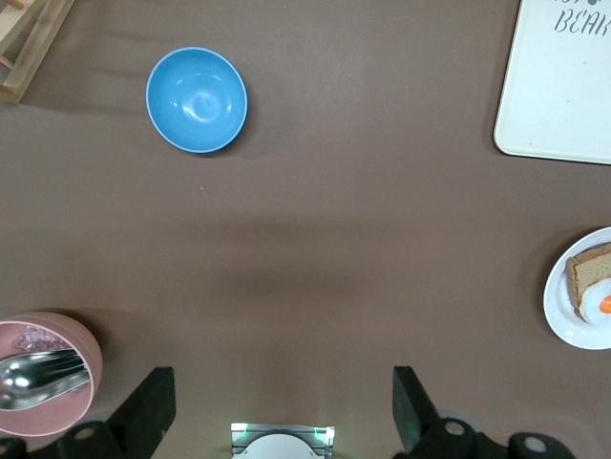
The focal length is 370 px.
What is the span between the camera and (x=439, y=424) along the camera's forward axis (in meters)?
0.11

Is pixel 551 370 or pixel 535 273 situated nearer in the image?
pixel 535 273

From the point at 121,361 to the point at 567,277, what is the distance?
30.66 inches

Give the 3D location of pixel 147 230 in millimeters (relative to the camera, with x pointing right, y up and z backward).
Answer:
(-257, 4, -587)

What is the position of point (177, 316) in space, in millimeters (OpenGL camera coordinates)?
(-223, -140, -626)

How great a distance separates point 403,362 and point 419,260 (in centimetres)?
19.4

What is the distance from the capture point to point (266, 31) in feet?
1.71

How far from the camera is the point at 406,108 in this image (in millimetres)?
553

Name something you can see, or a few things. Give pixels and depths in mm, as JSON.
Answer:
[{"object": "pink bowl", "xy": [59, 413], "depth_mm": 592}]

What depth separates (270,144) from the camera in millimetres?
560

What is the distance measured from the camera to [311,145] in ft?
1.84

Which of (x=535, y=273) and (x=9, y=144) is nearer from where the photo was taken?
(x=9, y=144)

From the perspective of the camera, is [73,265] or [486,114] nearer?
[486,114]

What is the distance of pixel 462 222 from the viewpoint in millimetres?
600

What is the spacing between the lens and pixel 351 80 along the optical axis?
54.0 cm

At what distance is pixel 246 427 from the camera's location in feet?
2.26

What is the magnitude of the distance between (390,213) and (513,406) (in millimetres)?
453

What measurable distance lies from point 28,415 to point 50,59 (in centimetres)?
54.6
